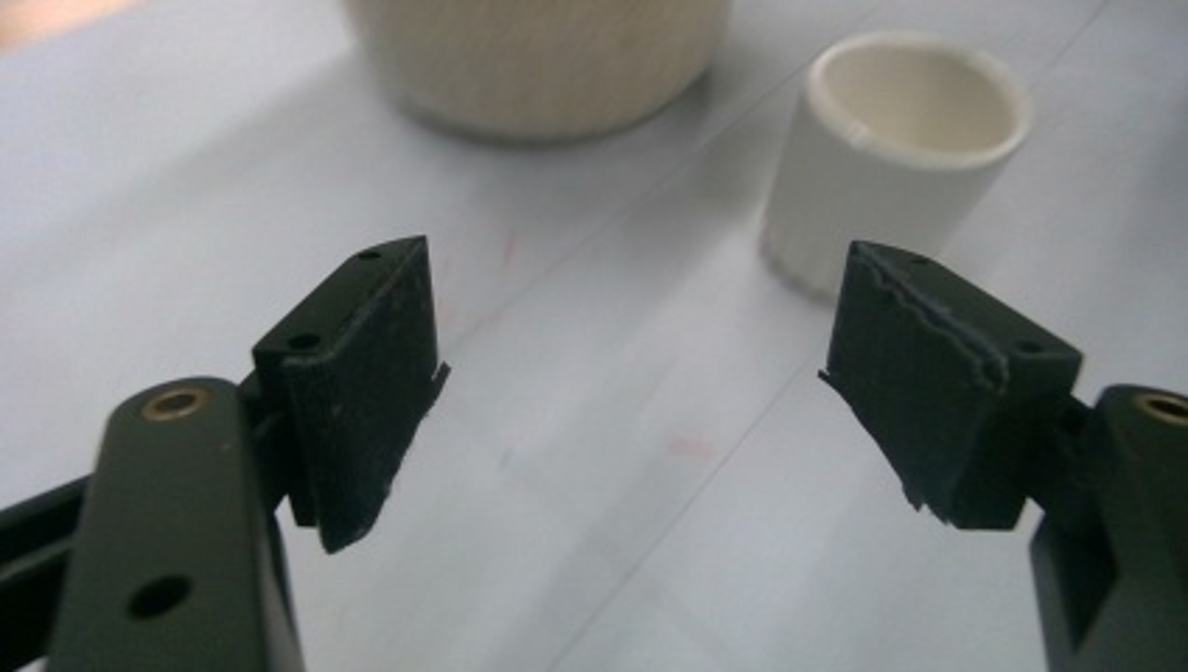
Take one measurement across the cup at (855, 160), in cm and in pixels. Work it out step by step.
Real size: about 6.0 cm
Edge pixels: (784, 135), (977, 203)
Size in pixels = sqrt((977 - 784)^2 + (203 - 135)^2) = 205 px
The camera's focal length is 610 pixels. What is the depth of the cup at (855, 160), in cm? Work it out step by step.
Depth = focal length * real size / size in pixels = 610 * 6.0 / 205 = 17.9 cm
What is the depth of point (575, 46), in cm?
21.2
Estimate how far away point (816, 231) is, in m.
0.20
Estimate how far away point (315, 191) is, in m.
0.25
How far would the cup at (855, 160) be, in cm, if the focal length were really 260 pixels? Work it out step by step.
Depth = focal length * real size / size in pixels = 260 * 6.0 / 205 = 7.6 cm
